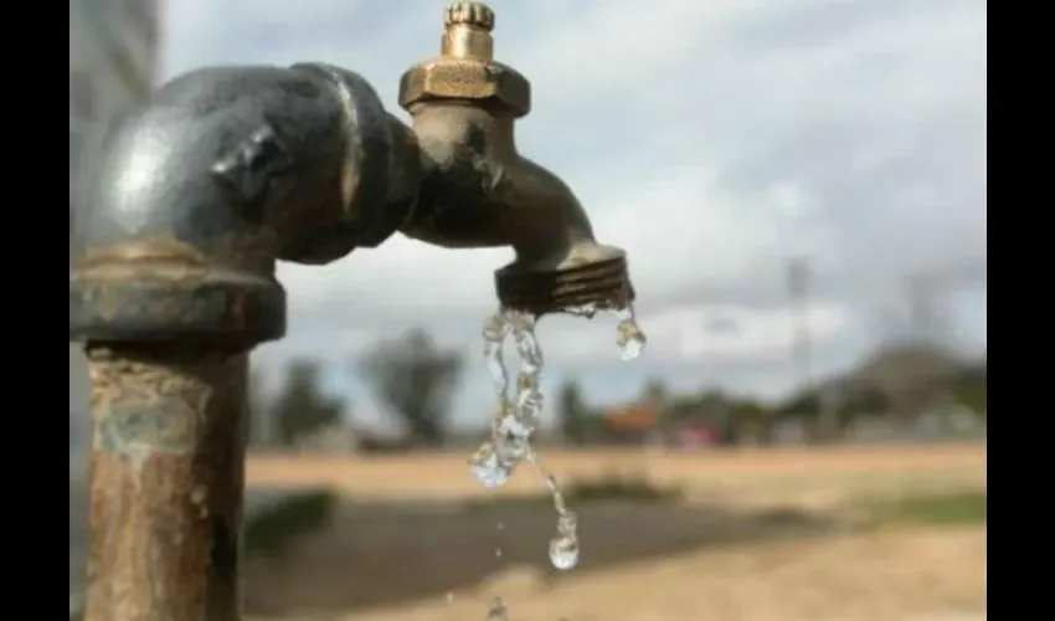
is the camera less than 7 inches away from the pipe elbow joint at <233, 201>
1. No
2. Yes
1
Please determine how far apart the pipe elbow joint at <233, 201> and pixel <93, 242> are.
1. 1.0 inches
2. 0.2 inches
3. 0.1 inches
4. 0.4 inches
1
How far into the scene is the faucet nut at <466, 83>, counting from the camera?
1. 7.3 inches
2. 13.1 inches
3. 4.0 inches
4. 23.7 inches
2
Please determine how far apart pixel <569, 215> and the faucet nut at <466, 83> are.
1. 0.4 inches
2. 0.7 inches
3. 1.4 inches
3
closest to cam between pixel <569, 215> and pixel <144, 175>?
1. pixel <569, 215>
2. pixel <144, 175>
2
What depth would a depth sensor at the camera report for pixel <186, 304>?
1. 106.7 inches
2. 50.1 inches
3. 11.0 inches
4. 23.5 inches
3
